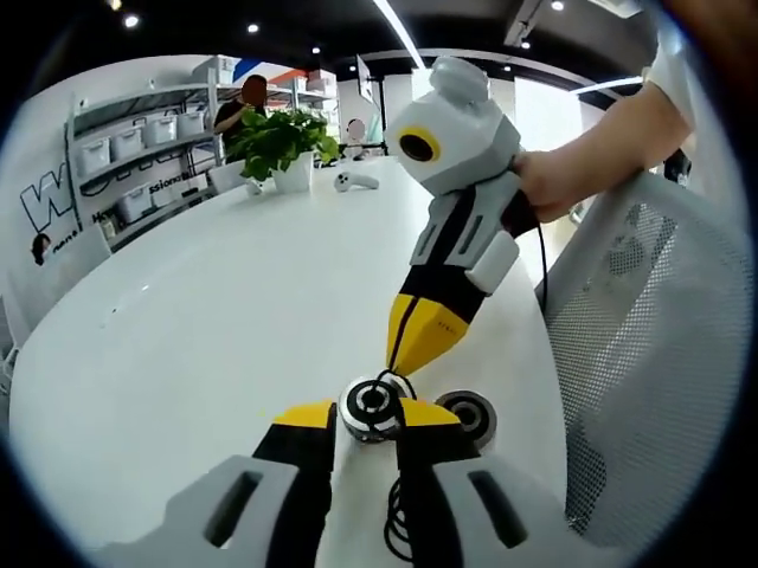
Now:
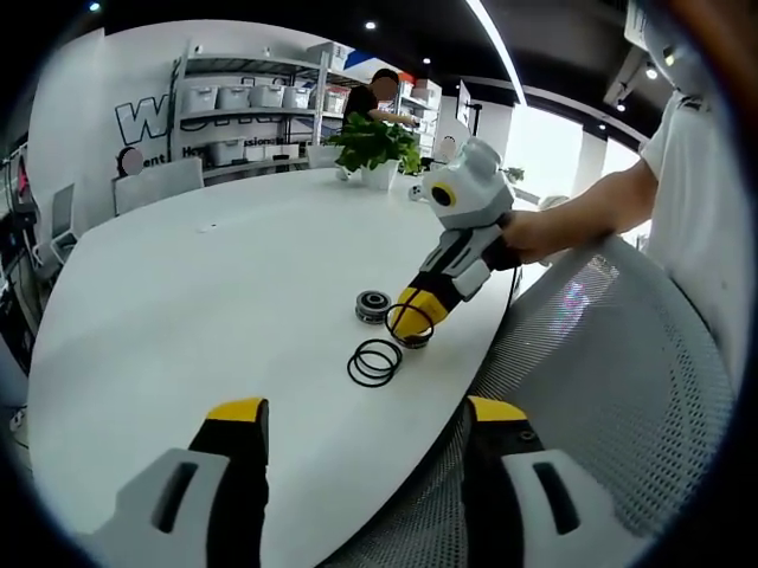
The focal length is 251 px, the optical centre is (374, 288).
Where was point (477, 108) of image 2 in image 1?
[380, 79]
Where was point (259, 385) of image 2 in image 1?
out of view
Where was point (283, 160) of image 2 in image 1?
[193, 194]
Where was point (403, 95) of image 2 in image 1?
[298, 91]
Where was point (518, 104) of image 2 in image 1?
[416, 69]
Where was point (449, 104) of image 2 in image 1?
[347, 88]
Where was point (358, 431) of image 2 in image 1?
out of view
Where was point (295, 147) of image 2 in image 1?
[202, 177]
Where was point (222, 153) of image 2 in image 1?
[130, 207]
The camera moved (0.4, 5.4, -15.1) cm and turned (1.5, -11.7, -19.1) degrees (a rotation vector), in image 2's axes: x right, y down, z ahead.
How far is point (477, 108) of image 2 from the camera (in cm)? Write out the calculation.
In image 1: (380, 79)
Lens distortion: too large to triangulate
Estimated depth ≈ 161.8 cm
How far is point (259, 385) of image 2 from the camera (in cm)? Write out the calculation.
In image 1: out of view, so can't triangulate
Estimated depth ≈ 19.7 cm
